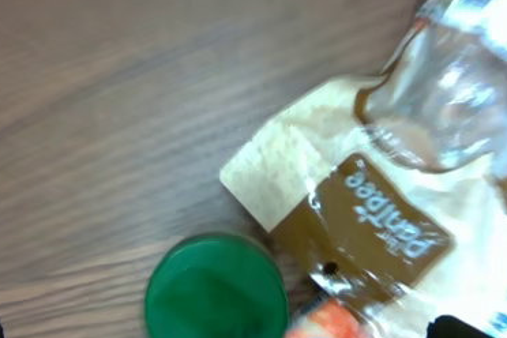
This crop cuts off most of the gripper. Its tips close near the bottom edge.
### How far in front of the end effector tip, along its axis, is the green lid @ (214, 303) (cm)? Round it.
8 centimetres

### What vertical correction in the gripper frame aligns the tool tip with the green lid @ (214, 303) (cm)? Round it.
6 centimetres down

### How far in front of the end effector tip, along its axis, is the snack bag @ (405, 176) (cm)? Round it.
14 centimetres

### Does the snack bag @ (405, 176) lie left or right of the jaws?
right

